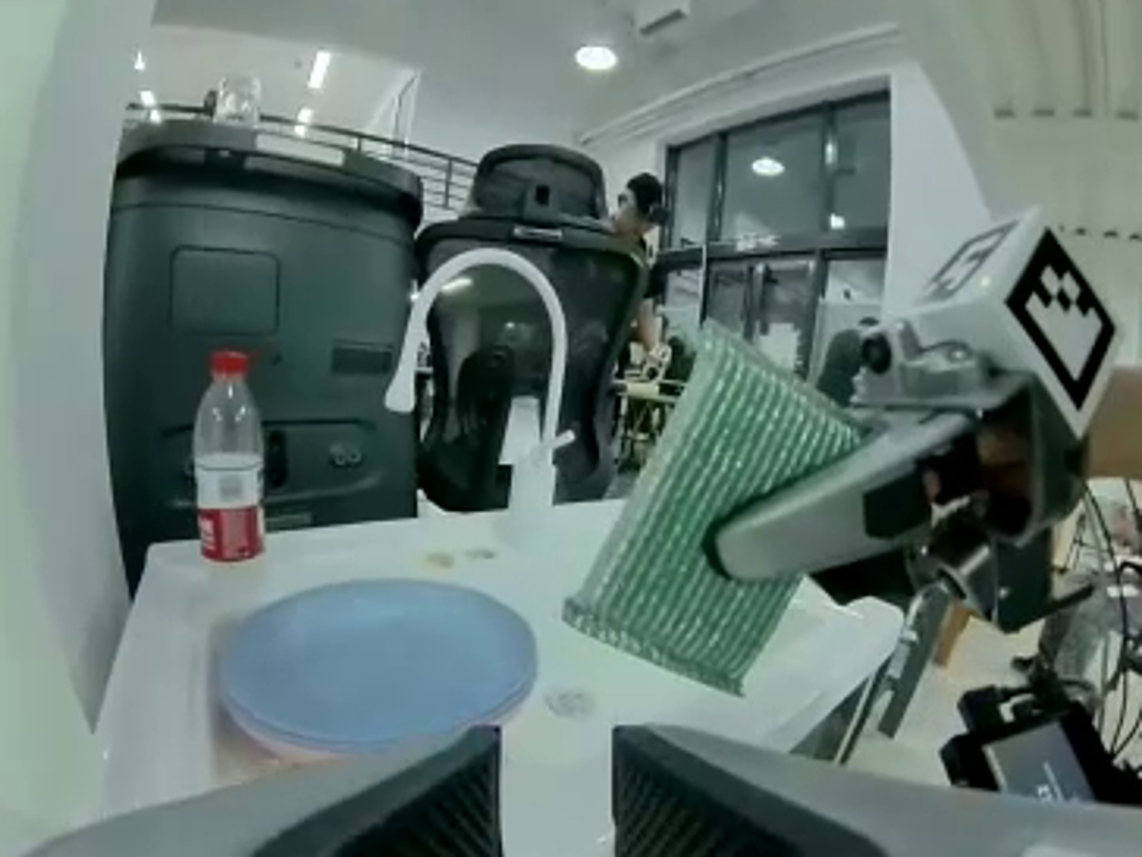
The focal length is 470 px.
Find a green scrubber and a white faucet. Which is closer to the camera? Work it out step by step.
Green scrubber: at (748, 428), depth ≈ 16.5 cm
White faucet: at (531, 494), depth ≈ 61.3 cm
Compare the depths: 16.5 < 61.3
Closer to the camera: green scrubber
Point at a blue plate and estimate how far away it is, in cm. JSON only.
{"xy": [349, 667], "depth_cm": 36.8}
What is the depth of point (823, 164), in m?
4.569
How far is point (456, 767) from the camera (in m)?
0.088
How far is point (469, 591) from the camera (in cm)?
47.1
